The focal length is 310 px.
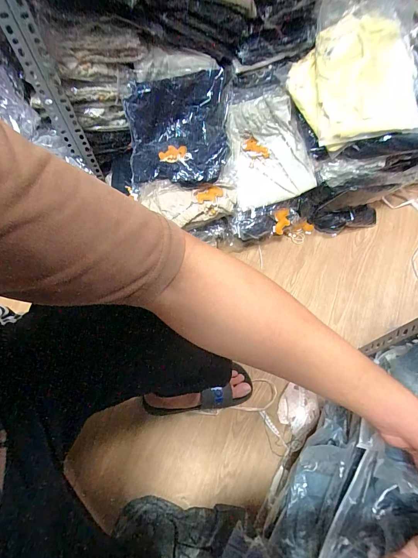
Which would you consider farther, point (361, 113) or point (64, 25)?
point (361, 113)

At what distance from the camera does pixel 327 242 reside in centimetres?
96.0

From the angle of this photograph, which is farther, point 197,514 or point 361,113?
point 361,113

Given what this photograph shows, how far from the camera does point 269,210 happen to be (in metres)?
0.824

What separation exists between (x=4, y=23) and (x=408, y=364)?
2.748 feet

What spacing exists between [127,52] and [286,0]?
471mm

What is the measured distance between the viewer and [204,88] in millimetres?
810

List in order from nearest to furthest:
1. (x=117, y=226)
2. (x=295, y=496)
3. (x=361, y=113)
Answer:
(x=117, y=226) → (x=295, y=496) → (x=361, y=113)

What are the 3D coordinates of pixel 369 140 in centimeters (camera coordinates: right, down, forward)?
(42.0, -36.2, 80.9)

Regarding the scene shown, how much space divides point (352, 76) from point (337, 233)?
0.417m

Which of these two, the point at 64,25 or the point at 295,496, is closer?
the point at 295,496

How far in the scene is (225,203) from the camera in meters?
0.790

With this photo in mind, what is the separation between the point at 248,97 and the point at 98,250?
84.8 cm

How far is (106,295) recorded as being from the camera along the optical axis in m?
0.218

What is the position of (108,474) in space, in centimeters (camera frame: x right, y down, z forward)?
(-22.1, 42.8, 67.8)

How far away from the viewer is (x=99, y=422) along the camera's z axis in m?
0.706

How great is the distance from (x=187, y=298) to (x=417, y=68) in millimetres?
1033

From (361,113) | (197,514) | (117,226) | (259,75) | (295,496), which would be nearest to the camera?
(117,226)

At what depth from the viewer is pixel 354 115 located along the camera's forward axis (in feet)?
2.441

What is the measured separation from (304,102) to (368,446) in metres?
0.799

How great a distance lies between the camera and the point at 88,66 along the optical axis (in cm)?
69.0

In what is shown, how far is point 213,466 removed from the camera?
0.695 metres

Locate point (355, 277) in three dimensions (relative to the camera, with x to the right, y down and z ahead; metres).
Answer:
(0.429, -0.004, 0.902)
